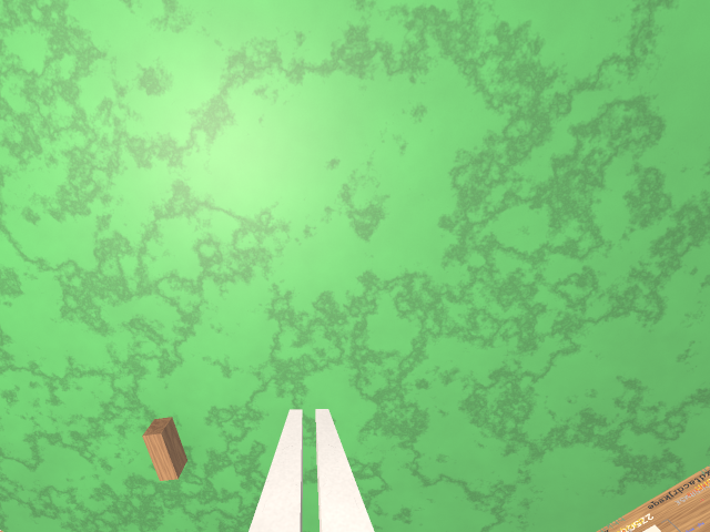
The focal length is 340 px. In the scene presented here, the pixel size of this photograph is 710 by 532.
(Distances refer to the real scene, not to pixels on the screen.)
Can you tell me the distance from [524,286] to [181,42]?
1.095ft

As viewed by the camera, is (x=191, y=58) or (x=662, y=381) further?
(x=662, y=381)

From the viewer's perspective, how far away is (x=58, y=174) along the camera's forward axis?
254 mm

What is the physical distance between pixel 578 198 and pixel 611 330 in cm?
12.2

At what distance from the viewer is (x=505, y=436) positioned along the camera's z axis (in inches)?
13.69

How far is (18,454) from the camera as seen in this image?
1.066 ft

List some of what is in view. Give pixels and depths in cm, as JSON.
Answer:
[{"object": "block", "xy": [165, 449], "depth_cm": 30.5}]

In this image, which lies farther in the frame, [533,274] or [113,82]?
[533,274]

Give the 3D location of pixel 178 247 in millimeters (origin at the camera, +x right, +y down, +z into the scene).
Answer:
(-156, -16, 278)

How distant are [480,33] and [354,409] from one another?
12.84 inches

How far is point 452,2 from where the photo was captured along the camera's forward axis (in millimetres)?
246

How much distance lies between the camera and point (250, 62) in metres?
0.245

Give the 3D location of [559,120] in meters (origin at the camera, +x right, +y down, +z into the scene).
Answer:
(0.148, -0.108, 0.273)

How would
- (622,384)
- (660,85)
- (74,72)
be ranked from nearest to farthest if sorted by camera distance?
(74,72)
(660,85)
(622,384)

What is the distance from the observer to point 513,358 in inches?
12.80

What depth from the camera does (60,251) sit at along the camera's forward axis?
0.271m

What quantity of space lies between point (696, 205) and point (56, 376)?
0.580 metres

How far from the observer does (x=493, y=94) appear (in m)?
0.265
